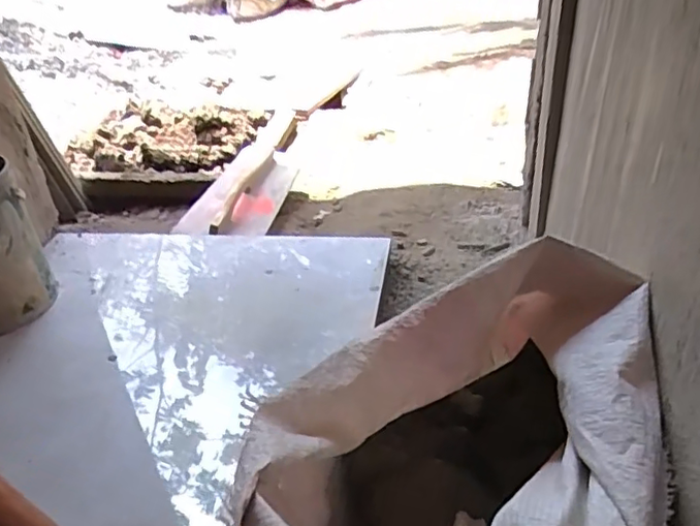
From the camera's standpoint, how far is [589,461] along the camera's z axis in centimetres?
42.5

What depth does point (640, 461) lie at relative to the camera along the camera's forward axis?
414mm

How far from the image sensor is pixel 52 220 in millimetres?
1135

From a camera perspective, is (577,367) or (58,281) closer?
(577,367)

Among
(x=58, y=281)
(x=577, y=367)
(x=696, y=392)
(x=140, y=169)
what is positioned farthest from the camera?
(x=140, y=169)

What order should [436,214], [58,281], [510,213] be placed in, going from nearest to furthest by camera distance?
1. [58,281]
2. [510,213]
3. [436,214]

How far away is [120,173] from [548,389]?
1.081 m

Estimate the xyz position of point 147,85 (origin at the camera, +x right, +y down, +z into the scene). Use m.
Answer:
(-0.713, -0.619, 2.308)

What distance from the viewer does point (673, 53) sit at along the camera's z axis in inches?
19.39

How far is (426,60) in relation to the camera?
2639mm

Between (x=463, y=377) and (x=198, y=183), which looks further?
(x=198, y=183)

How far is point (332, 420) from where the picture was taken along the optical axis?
0.473m

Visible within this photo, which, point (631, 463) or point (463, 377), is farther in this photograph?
point (463, 377)

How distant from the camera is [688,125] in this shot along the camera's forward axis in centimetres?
44.4

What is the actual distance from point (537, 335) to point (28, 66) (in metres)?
2.298

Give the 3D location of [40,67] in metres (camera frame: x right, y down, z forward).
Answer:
(-1.105, -0.693, 2.347)

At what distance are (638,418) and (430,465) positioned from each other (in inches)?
7.05

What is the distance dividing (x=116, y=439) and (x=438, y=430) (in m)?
0.438

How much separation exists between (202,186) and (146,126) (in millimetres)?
317

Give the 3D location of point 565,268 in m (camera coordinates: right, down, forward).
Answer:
(0.179, 0.005, 0.544)

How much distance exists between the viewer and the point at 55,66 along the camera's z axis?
2379 mm

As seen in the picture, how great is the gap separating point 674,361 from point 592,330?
0.219 feet

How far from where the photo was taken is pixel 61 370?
836mm
